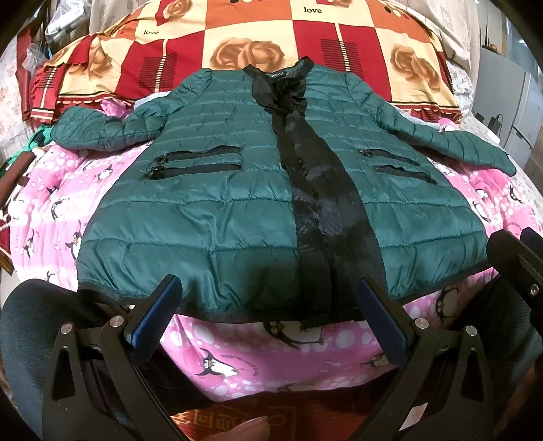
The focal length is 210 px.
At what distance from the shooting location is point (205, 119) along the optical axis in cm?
30.7

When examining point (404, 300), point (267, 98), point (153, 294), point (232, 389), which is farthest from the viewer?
point (267, 98)

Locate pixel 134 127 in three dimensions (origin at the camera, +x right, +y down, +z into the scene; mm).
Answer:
(-251, -179, 303)

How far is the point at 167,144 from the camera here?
25.3cm

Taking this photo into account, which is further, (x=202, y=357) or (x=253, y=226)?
(x=202, y=357)

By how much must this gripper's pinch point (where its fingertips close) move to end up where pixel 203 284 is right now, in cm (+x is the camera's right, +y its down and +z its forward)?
(-4.3, 0.7, 0.0)

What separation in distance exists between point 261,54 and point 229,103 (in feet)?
0.809

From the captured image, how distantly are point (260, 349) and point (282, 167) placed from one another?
176 millimetres

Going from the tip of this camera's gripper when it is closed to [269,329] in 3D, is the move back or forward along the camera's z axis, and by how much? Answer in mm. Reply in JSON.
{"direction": "forward", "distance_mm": 35}

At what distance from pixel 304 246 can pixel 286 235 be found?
0.051ft

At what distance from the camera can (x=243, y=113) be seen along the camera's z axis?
33.3cm

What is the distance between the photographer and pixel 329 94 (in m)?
0.396

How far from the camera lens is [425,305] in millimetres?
169

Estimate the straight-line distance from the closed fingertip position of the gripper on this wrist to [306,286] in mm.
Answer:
27

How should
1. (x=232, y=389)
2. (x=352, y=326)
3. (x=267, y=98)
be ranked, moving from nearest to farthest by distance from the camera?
(x=352, y=326) < (x=232, y=389) < (x=267, y=98)

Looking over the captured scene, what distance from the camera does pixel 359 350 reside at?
16.9 cm

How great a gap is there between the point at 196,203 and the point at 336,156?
161mm

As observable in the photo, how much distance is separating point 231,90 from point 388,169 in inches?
14.03

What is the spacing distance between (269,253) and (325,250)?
0.041m

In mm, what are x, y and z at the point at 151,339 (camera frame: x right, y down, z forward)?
(-49, 49, 67)

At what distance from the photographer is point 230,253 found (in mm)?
143

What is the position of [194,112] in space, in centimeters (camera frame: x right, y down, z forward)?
(-13.5, -19.9, 32.6)

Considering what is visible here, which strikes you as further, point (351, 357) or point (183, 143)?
point (183, 143)

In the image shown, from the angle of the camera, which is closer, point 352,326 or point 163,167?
point 352,326

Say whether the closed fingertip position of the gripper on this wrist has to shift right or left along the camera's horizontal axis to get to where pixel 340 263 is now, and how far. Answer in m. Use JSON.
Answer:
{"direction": "right", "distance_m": 0.053}

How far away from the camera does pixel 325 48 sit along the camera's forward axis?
1.379 ft

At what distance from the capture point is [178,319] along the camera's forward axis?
162mm
